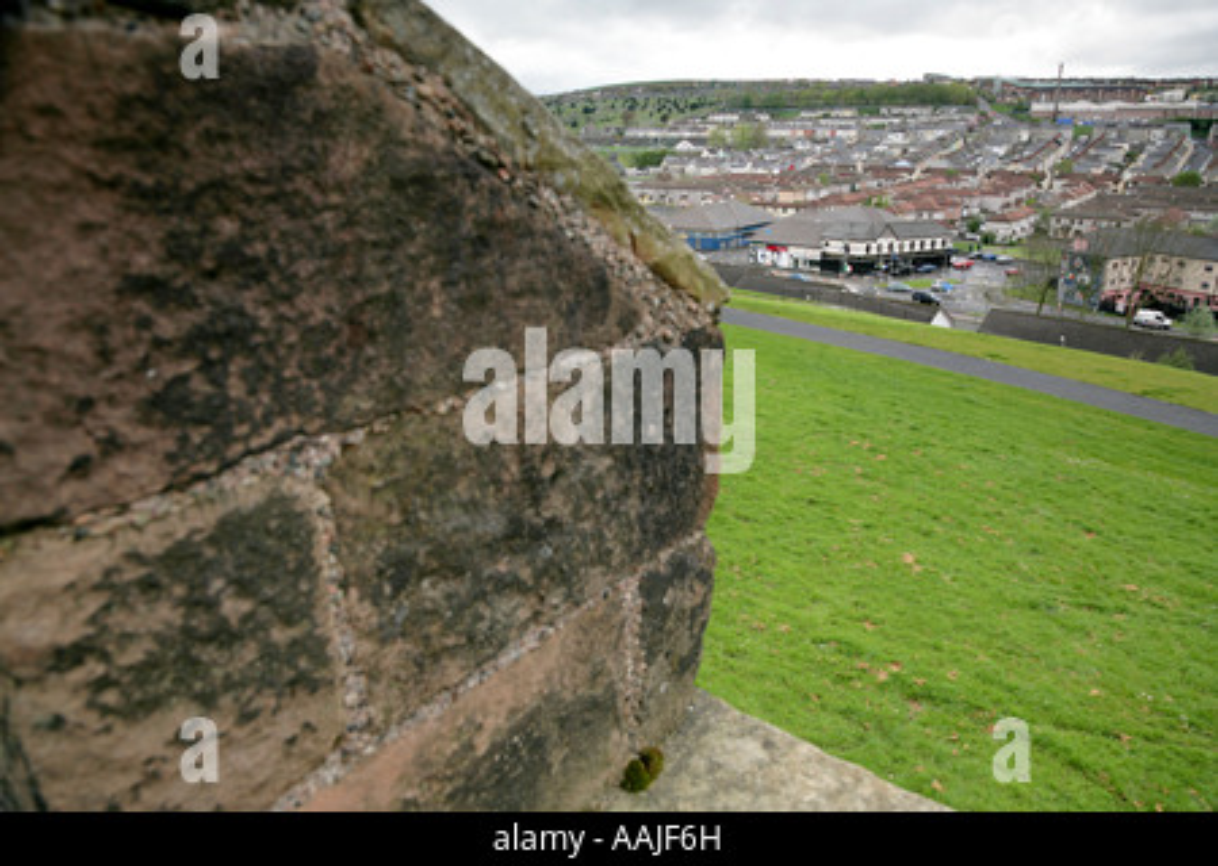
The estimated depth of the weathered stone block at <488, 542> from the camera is 97.1cm.
